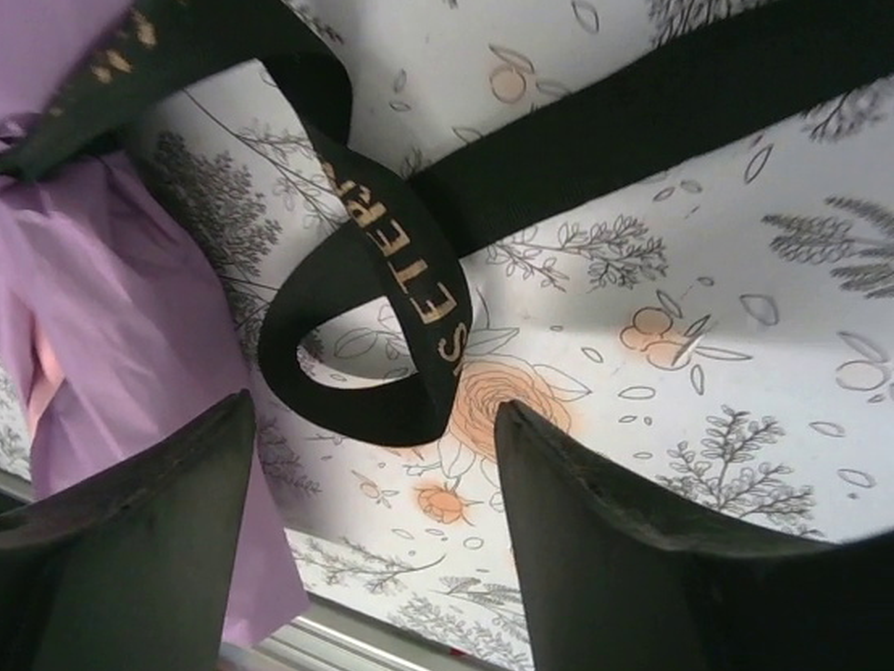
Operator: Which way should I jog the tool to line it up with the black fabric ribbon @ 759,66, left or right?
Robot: Right
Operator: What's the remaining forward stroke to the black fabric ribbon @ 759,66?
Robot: 2.2 centimeters
